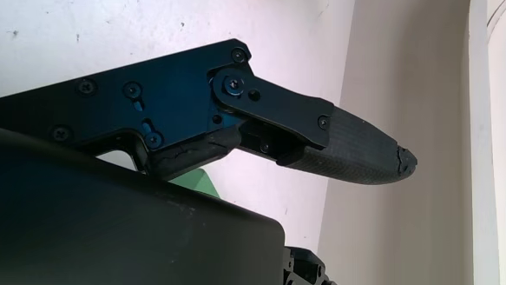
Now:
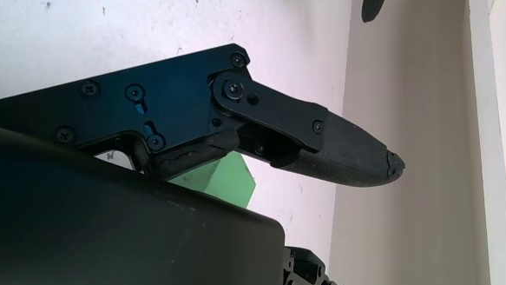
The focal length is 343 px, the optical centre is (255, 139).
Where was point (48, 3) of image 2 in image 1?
[15, 32]
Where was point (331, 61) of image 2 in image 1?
[327, 80]
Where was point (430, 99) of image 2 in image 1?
[426, 123]
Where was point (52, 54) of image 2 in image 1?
[16, 84]
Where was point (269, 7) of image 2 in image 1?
[262, 28]
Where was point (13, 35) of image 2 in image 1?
out of view
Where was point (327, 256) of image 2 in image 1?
hidden
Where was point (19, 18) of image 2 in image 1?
out of view
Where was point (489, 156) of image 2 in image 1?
[480, 186]
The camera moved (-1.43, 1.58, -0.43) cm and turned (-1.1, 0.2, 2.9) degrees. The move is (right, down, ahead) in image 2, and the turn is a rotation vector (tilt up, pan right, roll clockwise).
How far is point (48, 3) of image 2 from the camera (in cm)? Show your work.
In image 1: (15, 32)
Lens distortion: small
With the camera's turn undone = (15, 32) rotated by (1.1, -0.2, -2.9) degrees = (6, 37)
Shift in x = 6 − 48 = -42 px
Pixels from centre = 6 − 255 = -249 px
Depth = (focal length × move right − pixels from centre × move ahead) ÷ shift = (343 × (-1.43) − (-249) × (-0.43)) ÷ (-42) = (-490.49 − 107.07) ÷ (-42) = -597.56 ÷ (-42) = 14.2 cm
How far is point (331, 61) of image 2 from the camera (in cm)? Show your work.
In image 1: (327, 80)
Lens distortion: small
With the camera's turn undone = (327, 80) rotated by (1.1, -0.2, -2.9) degrees = (323, 70)
Shift in y = 70 − 61 = 9 px, too small to triangulate
Depth ≈ 58.2 cm
